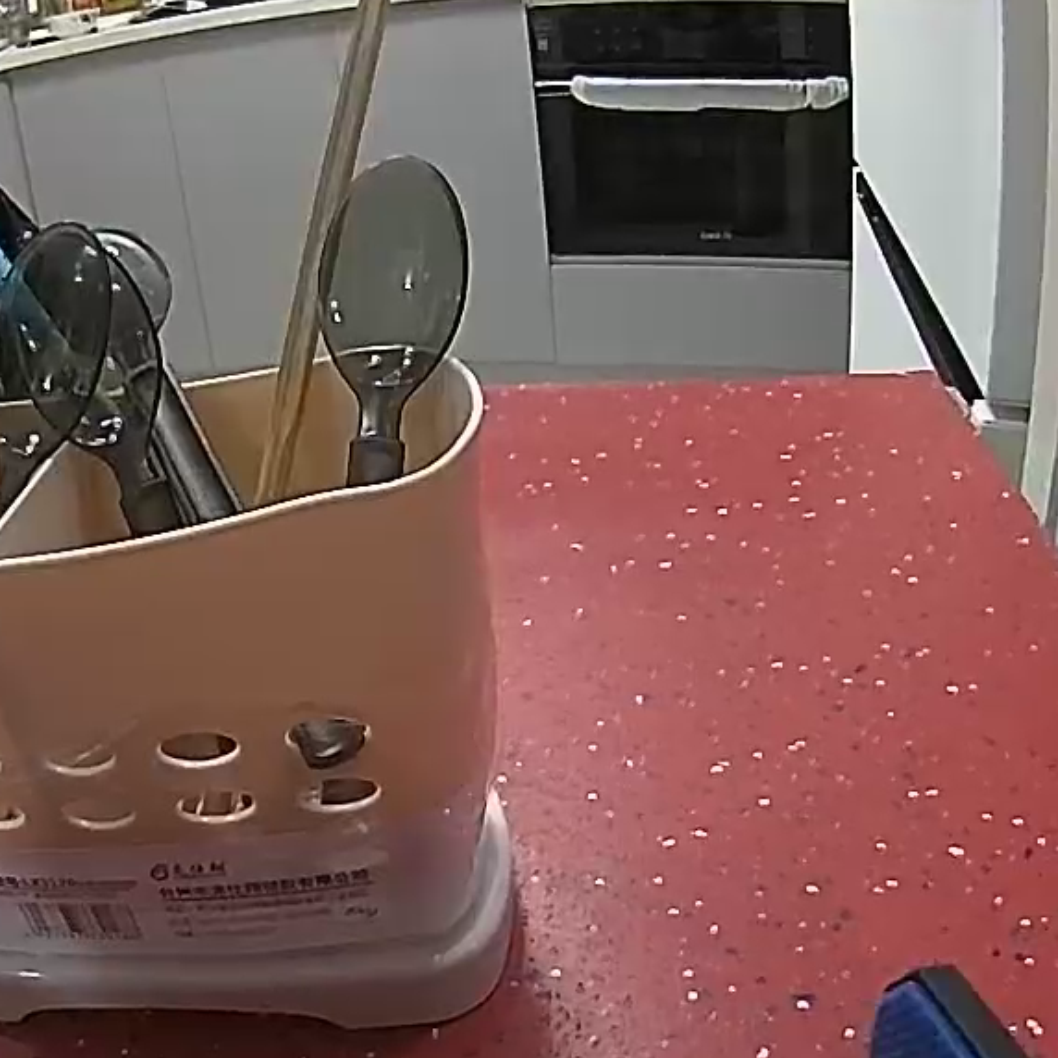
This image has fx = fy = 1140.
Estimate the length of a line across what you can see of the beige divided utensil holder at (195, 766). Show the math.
Physical size ~ 12.4 cm
Opposite edges: (94, 465), (129, 1007)
Size in pixels = sqrt((129 - 94)**2 + (1007 - 465)**2) = 543 px
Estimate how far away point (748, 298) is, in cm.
184.7
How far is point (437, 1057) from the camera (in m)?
0.245
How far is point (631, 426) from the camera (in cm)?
53.4
